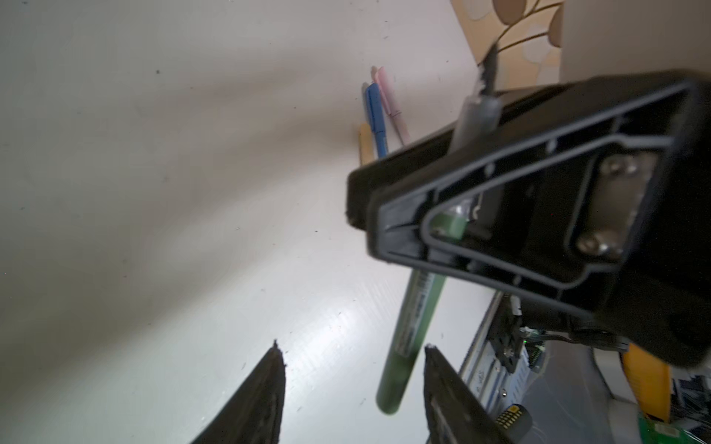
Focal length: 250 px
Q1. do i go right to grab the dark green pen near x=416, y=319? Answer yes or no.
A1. Yes

